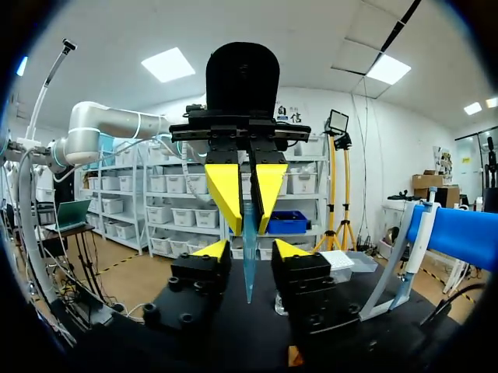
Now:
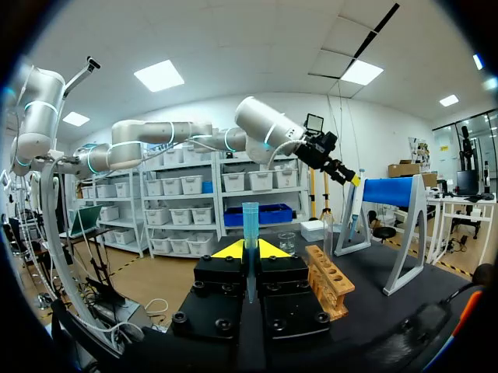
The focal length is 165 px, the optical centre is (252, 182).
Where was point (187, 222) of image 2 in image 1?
[189, 224]
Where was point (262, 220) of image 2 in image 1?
[272, 229]
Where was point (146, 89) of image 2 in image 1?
[155, 79]
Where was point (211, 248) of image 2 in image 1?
hidden
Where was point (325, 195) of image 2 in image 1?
[345, 205]
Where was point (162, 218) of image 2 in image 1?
[163, 217]
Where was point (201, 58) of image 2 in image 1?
[212, 46]
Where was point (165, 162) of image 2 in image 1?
[170, 157]
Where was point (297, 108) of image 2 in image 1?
[319, 105]
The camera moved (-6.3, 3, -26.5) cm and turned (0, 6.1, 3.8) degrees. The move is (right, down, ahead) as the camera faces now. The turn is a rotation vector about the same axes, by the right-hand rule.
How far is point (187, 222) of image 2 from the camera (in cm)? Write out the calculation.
Same point in image 1: (189, 224)
Lens distortion: too large to triangulate
Depth by eye ≈ 208.0 cm
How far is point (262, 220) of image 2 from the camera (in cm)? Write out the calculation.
Same point in image 1: (272, 229)
Lens distortion: small
Without the rotation = (272, 229) rotated by (0, -6.1, -3.8) degrees = (257, 228)
Shift in y = 228 - 220 = 8 px, too small to triangulate
Depth by eye ≈ 195.7 cm
